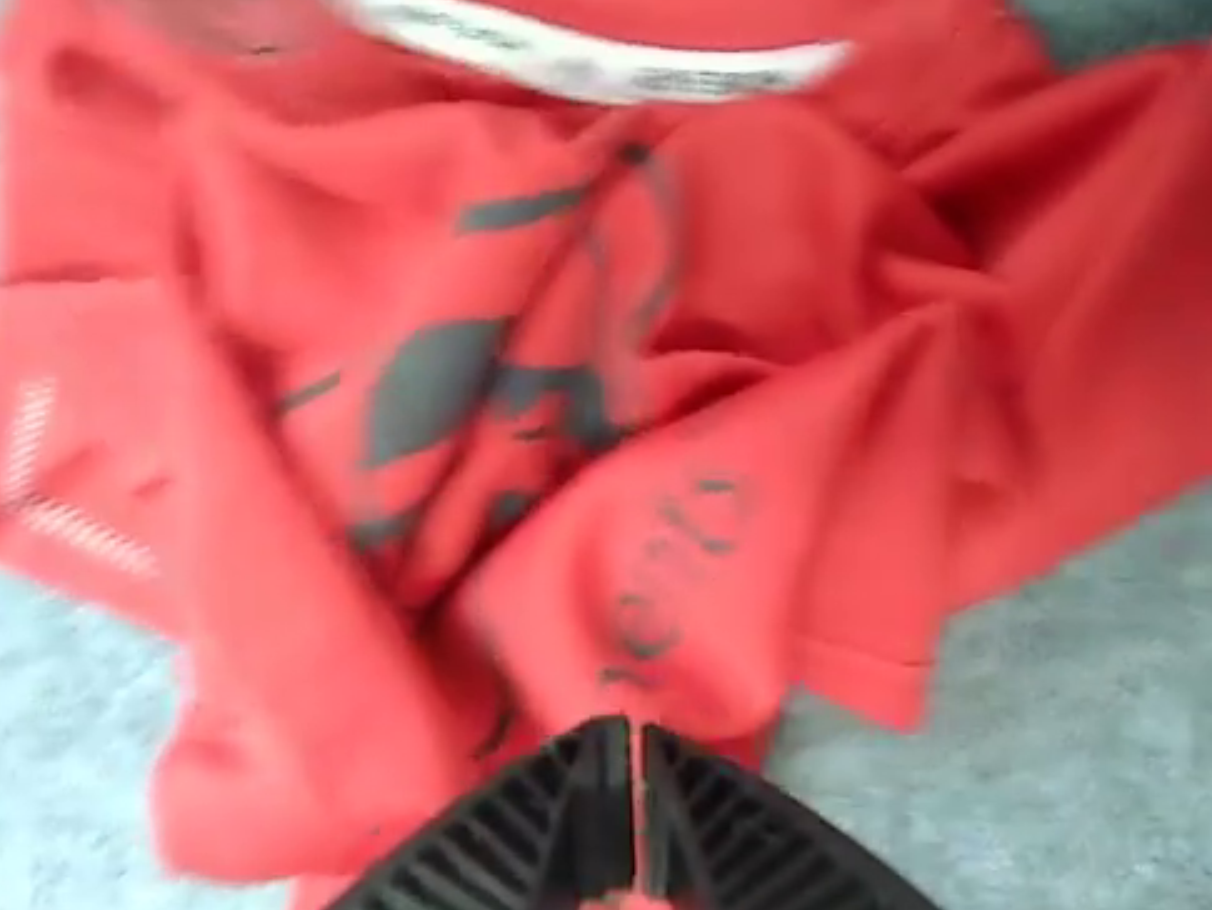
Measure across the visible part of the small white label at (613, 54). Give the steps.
Real span ≈ 7.7 cm
Endpoints: (331, 4), (795, 87)
Apparent span = √((795 − 331)² + (87 − 4)²) = 471 px
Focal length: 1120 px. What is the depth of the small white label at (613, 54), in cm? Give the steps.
Distance from the camera = focal length × real span / apparent span = 1120 × 7.7 / 471 = 18.3 cm
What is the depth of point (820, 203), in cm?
17.8
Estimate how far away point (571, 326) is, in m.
0.188
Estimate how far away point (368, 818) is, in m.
0.183
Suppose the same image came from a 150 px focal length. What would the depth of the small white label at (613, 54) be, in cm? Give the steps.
Distance from the camera = focal length × real span / apparent span = 150 × 7.7 / 471 = 2.5 cm
